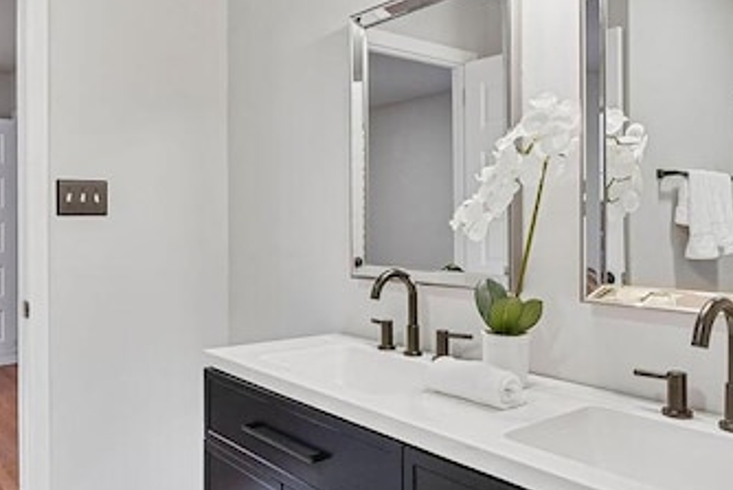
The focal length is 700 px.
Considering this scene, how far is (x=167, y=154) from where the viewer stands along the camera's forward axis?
260 centimetres

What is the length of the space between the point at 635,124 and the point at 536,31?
343 mm

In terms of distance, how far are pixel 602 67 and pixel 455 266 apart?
0.63 m

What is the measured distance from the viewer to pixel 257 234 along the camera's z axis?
8.54 feet

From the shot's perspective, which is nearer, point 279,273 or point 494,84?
point 494,84

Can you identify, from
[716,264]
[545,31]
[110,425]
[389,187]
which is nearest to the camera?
[716,264]

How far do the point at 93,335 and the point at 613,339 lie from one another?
1.74 m

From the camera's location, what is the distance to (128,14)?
2.47 m

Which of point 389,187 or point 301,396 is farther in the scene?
point 389,187

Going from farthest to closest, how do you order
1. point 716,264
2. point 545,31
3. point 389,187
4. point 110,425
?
point 110,425 → point 389,187 → point 545,31 → point 716,264

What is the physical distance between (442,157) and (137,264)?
49.0 inches

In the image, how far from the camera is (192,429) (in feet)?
8.82

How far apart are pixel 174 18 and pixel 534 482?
219 cm

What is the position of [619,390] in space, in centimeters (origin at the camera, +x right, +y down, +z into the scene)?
(52, 30, 148)

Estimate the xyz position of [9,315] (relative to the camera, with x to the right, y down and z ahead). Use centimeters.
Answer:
(-297, 58, 572)

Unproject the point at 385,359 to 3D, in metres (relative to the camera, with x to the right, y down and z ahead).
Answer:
(0.05, 0.30, 1.87)

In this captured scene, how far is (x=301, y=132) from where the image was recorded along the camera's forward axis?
7.79ft

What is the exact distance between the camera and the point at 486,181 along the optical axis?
158 cm

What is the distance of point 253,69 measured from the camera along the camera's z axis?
2596 mm

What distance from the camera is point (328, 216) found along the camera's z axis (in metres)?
2.28

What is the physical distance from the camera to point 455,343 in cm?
187

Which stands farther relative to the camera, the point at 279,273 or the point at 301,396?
the point at 279,273

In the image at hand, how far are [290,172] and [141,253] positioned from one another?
64 centimetres
